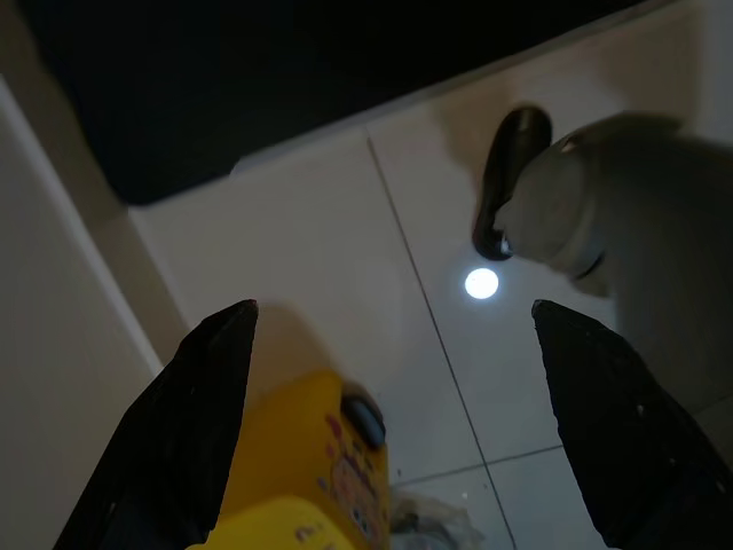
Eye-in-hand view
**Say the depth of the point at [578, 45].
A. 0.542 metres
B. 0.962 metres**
A

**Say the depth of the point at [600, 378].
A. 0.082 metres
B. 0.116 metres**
A

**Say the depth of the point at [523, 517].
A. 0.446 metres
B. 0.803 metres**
B

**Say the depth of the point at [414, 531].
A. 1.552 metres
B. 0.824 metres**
B

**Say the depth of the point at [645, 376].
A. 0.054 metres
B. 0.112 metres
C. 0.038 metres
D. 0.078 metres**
D

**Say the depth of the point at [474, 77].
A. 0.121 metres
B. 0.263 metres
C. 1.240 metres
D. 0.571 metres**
D

